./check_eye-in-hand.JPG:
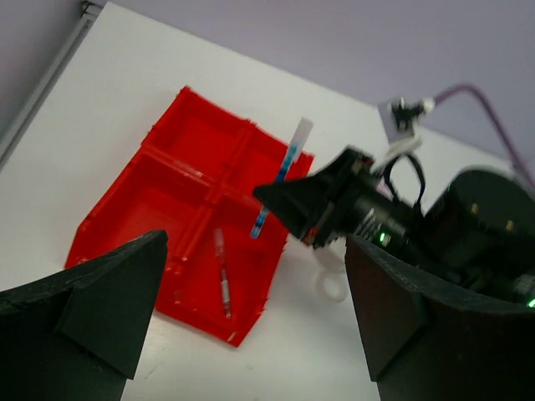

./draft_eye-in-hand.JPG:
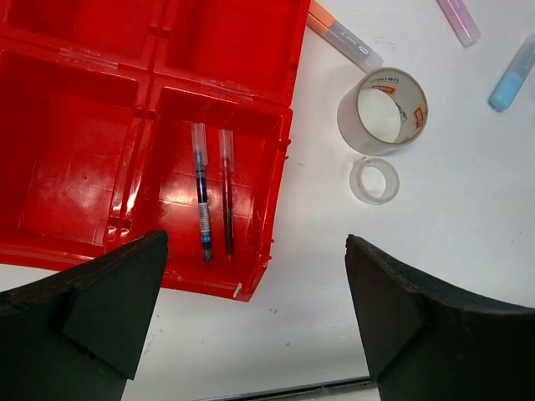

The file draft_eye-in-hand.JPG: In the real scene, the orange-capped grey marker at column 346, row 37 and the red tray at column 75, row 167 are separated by 32 cm, point to point.
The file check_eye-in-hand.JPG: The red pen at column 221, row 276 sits 48 cm from the camera.
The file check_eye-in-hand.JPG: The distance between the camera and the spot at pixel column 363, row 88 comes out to 77 cm.
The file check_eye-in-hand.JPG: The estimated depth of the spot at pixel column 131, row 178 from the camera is 44 cm.
